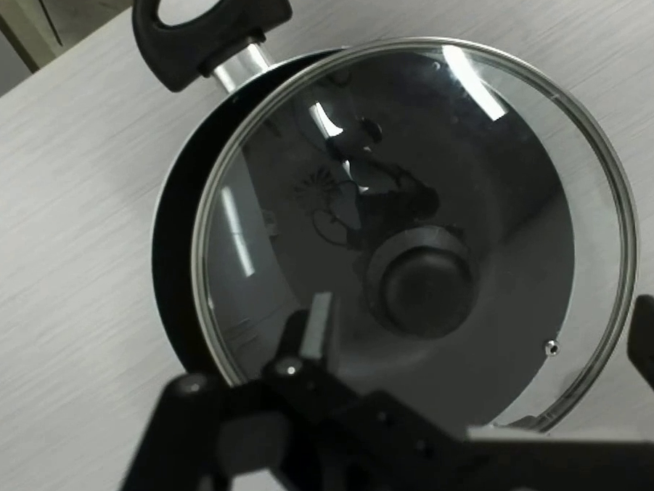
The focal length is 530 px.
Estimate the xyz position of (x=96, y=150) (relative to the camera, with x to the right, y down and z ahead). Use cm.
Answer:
(-16.9, -7.0, 41.5)

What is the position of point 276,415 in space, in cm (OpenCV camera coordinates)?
(-1.0, 3.5, 11.2)

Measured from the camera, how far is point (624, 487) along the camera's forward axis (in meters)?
0.080

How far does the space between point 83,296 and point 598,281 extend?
1.327ft

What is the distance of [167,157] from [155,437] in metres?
0.343

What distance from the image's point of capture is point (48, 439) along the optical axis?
1.516 ft

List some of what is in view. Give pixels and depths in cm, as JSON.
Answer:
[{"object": "grey countertop", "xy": [25, 280], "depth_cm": 43.6}]

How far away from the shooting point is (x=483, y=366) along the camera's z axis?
0.301 meters

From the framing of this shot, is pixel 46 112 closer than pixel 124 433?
Yes

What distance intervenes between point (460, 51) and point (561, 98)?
0.058 m

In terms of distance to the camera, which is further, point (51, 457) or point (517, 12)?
point (51, 457)

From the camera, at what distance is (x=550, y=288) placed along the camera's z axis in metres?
0.290

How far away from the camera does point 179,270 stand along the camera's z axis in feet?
1.044

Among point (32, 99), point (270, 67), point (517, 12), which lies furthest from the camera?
point (32, 99)

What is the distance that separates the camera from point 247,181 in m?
0.305

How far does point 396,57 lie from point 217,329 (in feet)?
0.606

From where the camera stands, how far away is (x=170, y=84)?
11.95 inches

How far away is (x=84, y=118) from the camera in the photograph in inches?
16.18
